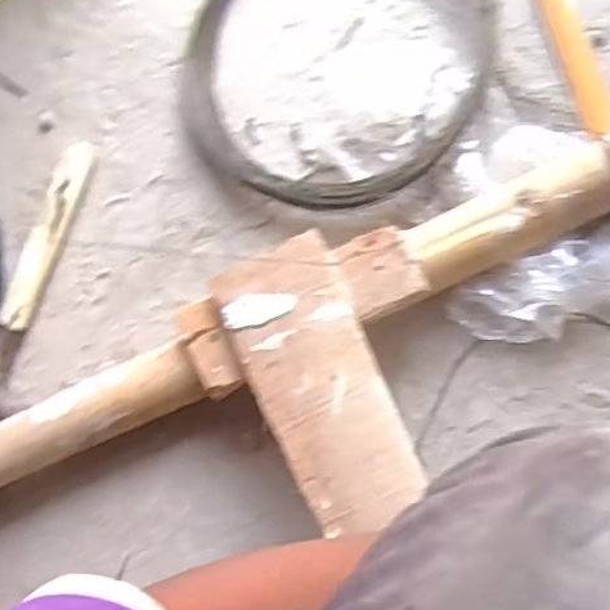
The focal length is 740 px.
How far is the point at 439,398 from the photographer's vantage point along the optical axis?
0.640m

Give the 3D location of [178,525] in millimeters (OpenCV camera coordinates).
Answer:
(-121, 213, 699)

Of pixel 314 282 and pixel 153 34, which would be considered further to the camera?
pixel 153 34

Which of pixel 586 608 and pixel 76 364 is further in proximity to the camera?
pixel 76 364

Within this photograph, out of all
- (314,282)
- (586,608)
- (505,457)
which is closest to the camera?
(586,608)

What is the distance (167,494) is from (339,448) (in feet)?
0.734

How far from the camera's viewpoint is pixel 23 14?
0.790 meters

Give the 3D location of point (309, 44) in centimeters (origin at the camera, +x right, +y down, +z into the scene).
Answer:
(0.7, -23.6, 72.3)

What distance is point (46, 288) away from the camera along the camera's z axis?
29.60 inches

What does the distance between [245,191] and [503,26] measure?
272 mm

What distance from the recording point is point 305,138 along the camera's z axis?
2.332 ft

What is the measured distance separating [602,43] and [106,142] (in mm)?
463

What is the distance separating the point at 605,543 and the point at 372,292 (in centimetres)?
36.2

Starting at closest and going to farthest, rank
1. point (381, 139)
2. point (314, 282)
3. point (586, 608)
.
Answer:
1. point (586, 608)
2. point (314, 282)
3. point (381, 139)

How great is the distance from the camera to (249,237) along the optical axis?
28.51 inches

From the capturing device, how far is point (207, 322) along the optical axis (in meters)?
0.634

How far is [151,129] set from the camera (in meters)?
0.751

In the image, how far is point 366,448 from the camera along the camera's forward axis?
562 millimetres

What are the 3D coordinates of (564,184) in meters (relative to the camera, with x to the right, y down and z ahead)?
(0.208, -0.095, 0.589)

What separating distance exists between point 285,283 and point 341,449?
14.2 centimetres

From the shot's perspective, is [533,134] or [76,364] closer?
[533,134]

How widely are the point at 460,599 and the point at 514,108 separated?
499 mm

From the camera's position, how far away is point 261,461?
68.8 centimetres
